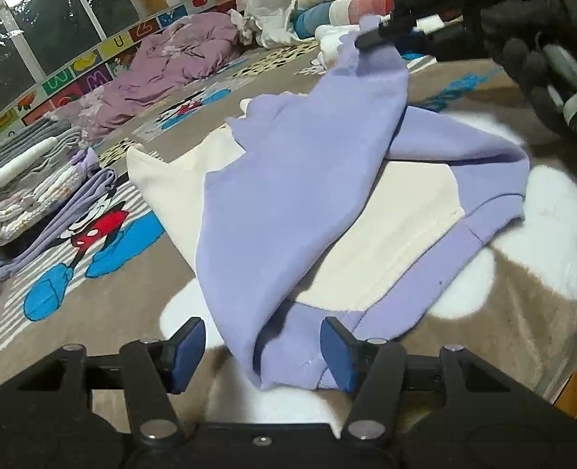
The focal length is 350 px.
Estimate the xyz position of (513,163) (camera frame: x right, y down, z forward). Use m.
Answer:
(0.148, -0.047, 0.193)

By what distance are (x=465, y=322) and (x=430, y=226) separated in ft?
0.195

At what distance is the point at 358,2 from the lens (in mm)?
737

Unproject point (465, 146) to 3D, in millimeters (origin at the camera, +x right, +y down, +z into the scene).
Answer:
(120, -59, 211)

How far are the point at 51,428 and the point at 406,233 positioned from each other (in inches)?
7.15

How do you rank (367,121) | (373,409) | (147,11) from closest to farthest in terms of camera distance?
(373,409) < (367,121) < (147,11)

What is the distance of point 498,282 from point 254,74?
2.590 ft

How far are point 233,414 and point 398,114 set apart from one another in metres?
0.233

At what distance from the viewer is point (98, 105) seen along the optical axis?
1.243 m

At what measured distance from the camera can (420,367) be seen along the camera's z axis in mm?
87

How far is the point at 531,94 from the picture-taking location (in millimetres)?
173

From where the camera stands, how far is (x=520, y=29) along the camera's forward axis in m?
0.158

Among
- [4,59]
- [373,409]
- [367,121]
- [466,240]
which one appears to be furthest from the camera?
[4,59]

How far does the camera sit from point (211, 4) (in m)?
1.555

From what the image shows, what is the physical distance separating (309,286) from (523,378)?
0.120 meters

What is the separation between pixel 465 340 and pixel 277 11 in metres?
1.213

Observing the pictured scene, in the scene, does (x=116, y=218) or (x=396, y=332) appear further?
(x=116, y=218)

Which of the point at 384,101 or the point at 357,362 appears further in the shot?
the point at 384,101

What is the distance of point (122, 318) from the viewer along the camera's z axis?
0.223 m

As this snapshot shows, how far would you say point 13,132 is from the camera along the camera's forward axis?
1.290m

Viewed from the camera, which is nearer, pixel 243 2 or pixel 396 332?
pixel 396 332

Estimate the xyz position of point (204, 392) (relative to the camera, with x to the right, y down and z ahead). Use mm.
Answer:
(-40, 77, 155)

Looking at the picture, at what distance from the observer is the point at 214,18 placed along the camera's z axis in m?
1.388
